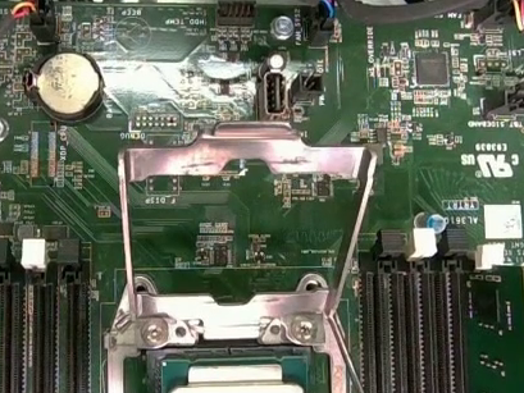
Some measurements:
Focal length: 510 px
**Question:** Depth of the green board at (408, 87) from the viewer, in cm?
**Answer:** 17.3

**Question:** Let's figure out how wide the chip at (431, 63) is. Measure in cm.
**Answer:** 1.2

